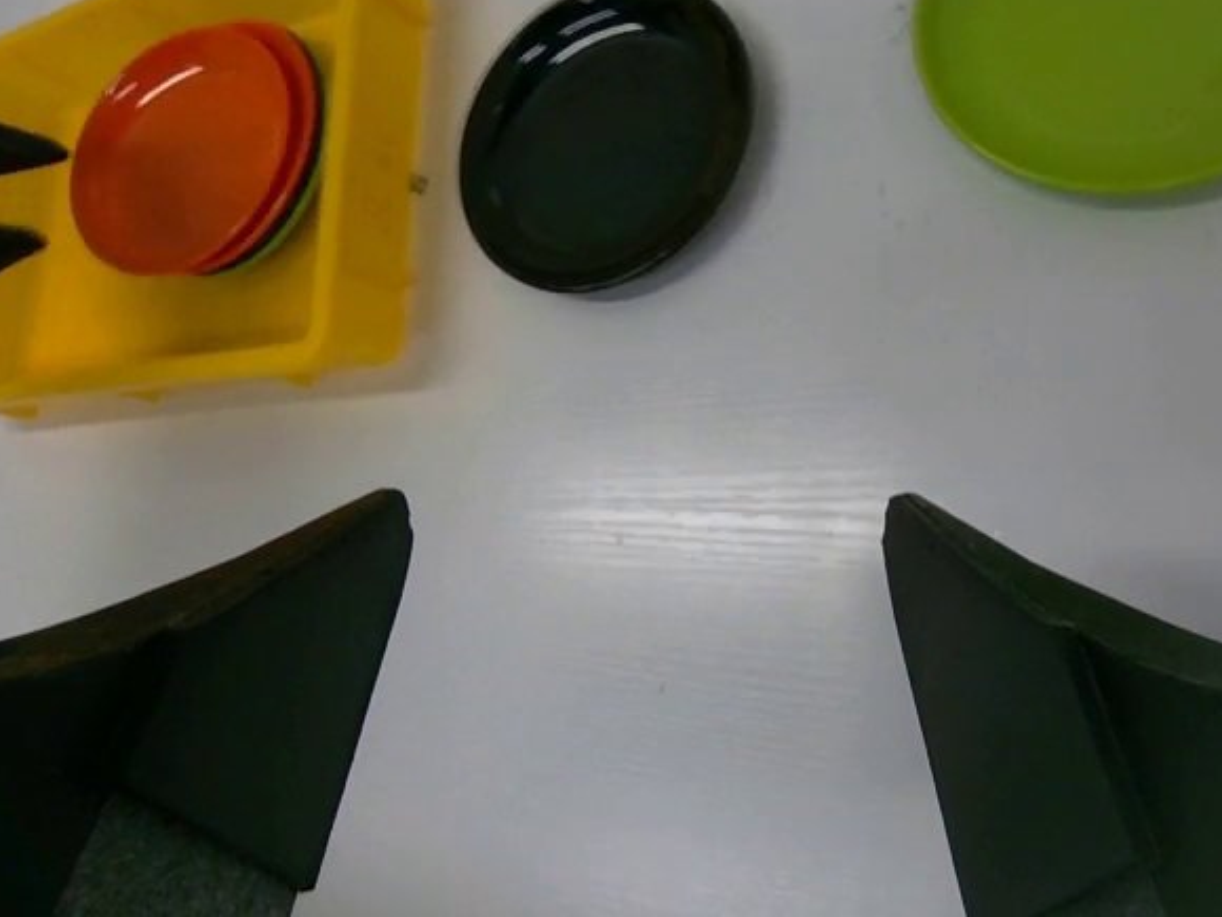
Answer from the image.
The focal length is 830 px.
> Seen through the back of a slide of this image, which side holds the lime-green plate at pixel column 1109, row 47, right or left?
left
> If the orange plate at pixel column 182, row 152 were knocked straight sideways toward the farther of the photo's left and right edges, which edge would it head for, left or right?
right
